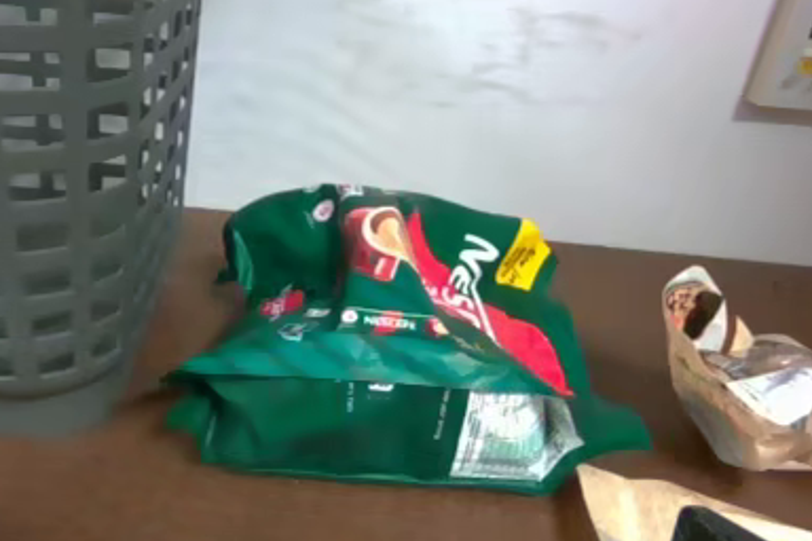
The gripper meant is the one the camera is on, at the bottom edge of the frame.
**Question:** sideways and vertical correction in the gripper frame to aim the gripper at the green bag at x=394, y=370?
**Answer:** 2.7 cm to the right, 8.9 cm down.

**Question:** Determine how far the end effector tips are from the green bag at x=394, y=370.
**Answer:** About 21.2 cm.

